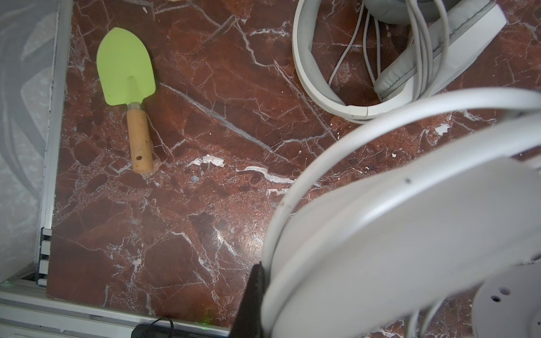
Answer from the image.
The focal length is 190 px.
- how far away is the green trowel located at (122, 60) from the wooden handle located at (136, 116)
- Going straight from the wooden handle located at (136, 116) to the green trowel located at (122, 60) covers 8.0 centimeters.
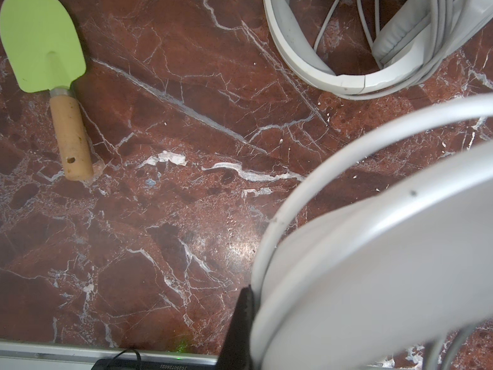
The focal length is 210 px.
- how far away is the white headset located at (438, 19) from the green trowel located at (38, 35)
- Going straight from the green trowel located at (38, 35) to the white headset located at (438, 19) covers 36.2 centimeters.
